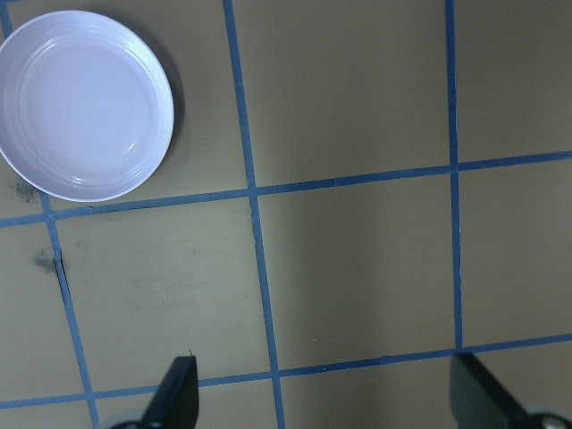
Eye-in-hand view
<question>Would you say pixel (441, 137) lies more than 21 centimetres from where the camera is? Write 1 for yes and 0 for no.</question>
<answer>1</answer>
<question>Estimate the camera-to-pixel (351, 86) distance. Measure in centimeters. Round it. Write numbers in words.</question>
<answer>forty-seven centimetres</answer>
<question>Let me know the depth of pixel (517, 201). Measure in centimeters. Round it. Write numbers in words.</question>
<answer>fifty centimetres</answer>
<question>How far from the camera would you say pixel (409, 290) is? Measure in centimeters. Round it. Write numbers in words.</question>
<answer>fifty-two centimetres</answer>
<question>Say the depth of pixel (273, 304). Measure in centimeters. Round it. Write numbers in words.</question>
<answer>fifty-two centimetres</answer>
